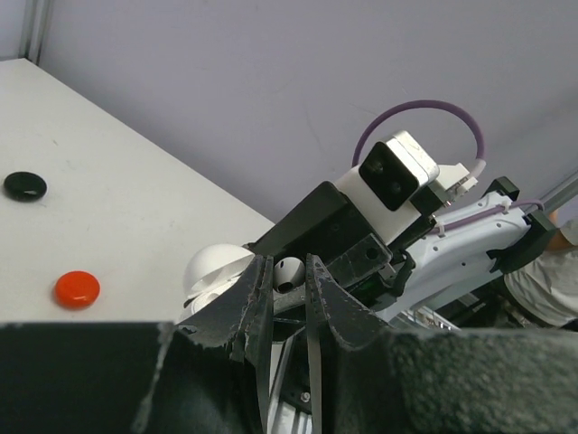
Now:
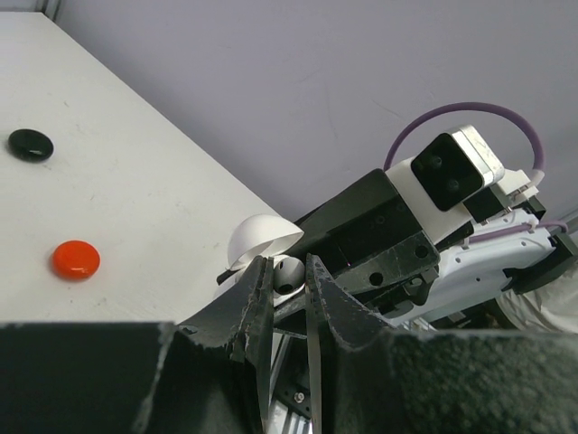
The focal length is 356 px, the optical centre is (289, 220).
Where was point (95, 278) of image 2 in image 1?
[96, 305]
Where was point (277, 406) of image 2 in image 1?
[285, 407]
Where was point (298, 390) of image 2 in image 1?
[304, 390]
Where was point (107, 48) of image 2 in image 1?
[90, 83]
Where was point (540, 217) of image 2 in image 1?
[515, 197]
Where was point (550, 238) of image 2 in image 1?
[524, 217]
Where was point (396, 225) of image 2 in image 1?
[350, 227]
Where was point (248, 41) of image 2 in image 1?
[222, 60]
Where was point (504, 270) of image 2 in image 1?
[487, 252]
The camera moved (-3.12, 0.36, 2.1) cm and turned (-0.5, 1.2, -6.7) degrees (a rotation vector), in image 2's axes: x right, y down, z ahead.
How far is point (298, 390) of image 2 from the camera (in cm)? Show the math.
Same point in image 1: (304, 390)
Lens distortion: small
Corrected for the turn = (304, 390) rotated by (0.5, -1.2, 6.7) degrees = (277, 386)
Parallax in x = 277 - 298 = -21 px
Pixels from centre = 277 - 289 = -12 px
Depth = (focal length * move right - pixels from centre * move ahead) / parallax = (356 * (-3.12) - (-12) * 2.1) / (-21) = (-1110.72 - (-25.2)) / (-21) = -1085.52 / (-21) = 51.7 cm
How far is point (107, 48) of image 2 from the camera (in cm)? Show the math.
Same point in image 1: (90, 83)
Lens distortion: small
Corrected for the turn = (90, 83) rotated by (0.5, -1.2, 6.7) degrees = (97, 55)
Parallax in x = 97 - 107 = -10 px
Pixels from centre = 97 - 289 = -192 px
Depth = (focal length * move right - pixels from centre * move ahead) / parallax = (356 * (-3.12) - (-192) * 2.1) / (-10) = (-1110.72 - (-403.2)) / (-10) = -707.52 / (-10) = 70.8 cm
